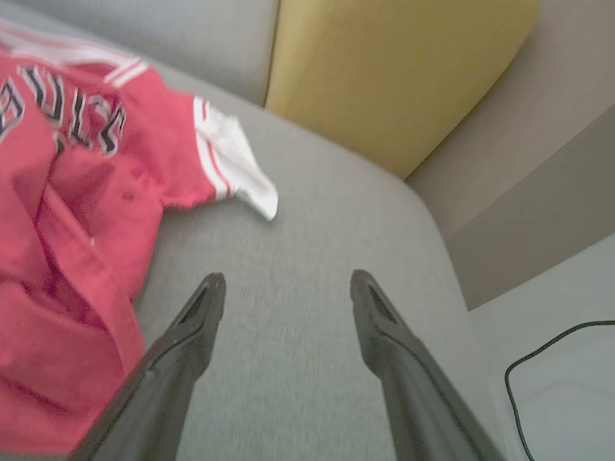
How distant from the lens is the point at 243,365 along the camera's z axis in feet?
0.684

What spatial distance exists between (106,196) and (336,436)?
0.732 feet

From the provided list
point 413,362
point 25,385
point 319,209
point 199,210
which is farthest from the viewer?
point 319,209

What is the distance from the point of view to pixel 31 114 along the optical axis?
0.595 ft

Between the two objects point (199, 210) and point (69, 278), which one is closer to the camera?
point (69, 278)

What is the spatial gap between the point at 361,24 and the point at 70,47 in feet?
1.187

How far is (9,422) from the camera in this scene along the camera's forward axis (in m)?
0.128

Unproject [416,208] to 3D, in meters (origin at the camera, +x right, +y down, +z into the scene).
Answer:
(0.161, -0.032, 0.489)

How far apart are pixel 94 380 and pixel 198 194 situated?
0.493 feet

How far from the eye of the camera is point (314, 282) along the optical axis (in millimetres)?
281

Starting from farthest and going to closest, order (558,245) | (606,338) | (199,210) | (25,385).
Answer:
(558,245)
(606,338)
(199,210)
(25,385)

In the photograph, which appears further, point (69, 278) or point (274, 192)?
point (274, 192)

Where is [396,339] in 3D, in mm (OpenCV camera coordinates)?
(22, 27, 79)

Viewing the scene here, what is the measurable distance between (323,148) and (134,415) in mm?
431

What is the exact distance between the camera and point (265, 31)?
2.418ft

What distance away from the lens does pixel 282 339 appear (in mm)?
234

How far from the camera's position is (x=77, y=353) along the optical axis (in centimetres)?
14.7

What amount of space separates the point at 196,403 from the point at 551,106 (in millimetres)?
565

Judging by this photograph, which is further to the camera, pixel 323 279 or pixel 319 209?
pixel 319 209

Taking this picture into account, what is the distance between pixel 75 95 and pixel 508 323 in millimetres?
789

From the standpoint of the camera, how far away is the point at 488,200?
1.685 feet

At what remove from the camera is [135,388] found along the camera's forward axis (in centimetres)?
6.2

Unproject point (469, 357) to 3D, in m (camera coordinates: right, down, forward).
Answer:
(0.167, 0.132, 0.327)
